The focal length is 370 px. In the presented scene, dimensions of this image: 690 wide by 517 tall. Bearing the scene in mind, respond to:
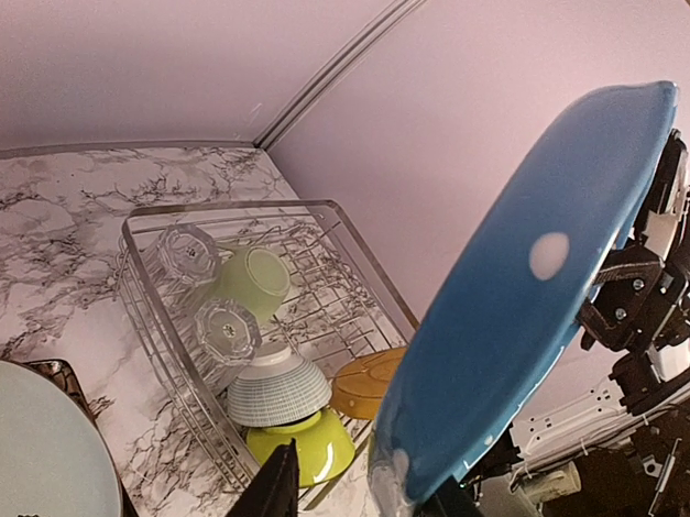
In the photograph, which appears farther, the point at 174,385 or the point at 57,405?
the point at 174,385

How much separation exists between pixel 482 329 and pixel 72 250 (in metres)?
0.427

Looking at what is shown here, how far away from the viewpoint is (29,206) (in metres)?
0.313

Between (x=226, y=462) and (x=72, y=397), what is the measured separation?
0.172 m

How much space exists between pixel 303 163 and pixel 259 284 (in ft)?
1.726

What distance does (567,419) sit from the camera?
468 millimetres

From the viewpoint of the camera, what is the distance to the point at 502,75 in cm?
60.9

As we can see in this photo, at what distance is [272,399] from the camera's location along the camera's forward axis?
0.317 m

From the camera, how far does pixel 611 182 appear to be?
49mm

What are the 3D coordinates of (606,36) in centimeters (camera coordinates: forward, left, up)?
(50.0, -49.7, 42.8)

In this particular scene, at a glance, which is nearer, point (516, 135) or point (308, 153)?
point (516, 135)

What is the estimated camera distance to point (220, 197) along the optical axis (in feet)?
1.935

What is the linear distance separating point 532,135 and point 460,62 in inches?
7.85

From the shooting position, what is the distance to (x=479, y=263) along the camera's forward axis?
2.62 inches

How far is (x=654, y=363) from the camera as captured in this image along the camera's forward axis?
35.0 centimetres

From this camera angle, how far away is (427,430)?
0.210 feet

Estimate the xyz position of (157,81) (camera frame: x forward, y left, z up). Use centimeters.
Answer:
(45.0, 27.0, 25.6)

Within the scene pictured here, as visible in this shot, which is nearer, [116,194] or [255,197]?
[116,194]

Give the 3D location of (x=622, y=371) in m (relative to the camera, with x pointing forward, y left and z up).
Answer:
(0.446, -0.430, -0.172)

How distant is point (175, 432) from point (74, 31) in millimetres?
444

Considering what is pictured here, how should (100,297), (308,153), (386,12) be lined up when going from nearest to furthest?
(100,297) < (386,12) < (308,153)

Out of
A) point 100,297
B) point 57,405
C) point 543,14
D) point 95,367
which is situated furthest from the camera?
point 543,14

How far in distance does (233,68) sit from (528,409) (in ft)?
2.970
